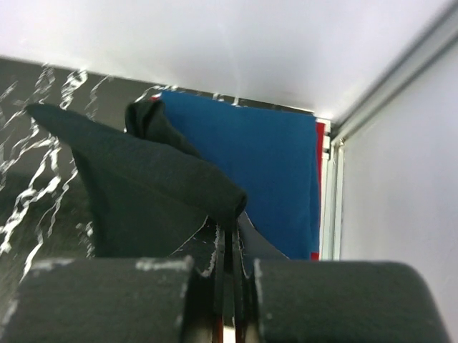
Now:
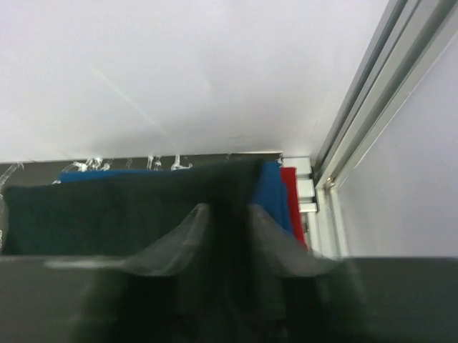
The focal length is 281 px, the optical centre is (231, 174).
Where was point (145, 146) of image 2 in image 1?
[217, 85]
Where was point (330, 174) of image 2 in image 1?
[342, 137]
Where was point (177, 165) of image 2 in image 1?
[235, 104]
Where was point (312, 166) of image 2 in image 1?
[331, 128]
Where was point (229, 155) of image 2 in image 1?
[275, 105]
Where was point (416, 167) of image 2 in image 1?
[407, 134]
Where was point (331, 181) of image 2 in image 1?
[342, 141]
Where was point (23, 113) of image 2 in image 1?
[145, 39]
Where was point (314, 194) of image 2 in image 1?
[329, 147]
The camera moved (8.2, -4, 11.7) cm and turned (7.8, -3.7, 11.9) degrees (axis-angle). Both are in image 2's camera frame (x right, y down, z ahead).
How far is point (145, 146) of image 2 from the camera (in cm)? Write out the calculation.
Match in image 1: (217, 85)
Lens distortion: small
Without the rotation = (217, 85) rotated by (-7.8, 3.7, -11.9) degrees = (222, 128)
Shift in x = 222 - 145 = 77 px
Pixels from centre = 222 - 231 = -9 px
Depth = (focal length * move right - pixels from centre * move ahead) / shift = (281 * 8.2 - (-9) * 11.7) / 77 = (2304.2 - (-105.3)) / 77 = 2409.5 / 77 = 31.3 cm
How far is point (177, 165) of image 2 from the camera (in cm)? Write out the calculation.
Match in image 1: (235, 104)
Lens distortion: small
Without the rotation = (235, 104) rotated by (-7.8, 3.7, -11.9) degrees = (242, 142)
Shift in x = 242 - 177 = 65 px
Pixels from centre = 242 - 231 = 11 px
Depth = (focal length * move right - pixels from centre * move ahead) / shift = (281 * 8.2 - 11 * 11.7) / 65 = (2304.2 - 128.7) / 65 = 2175.5 / 65 = 33.5 cm
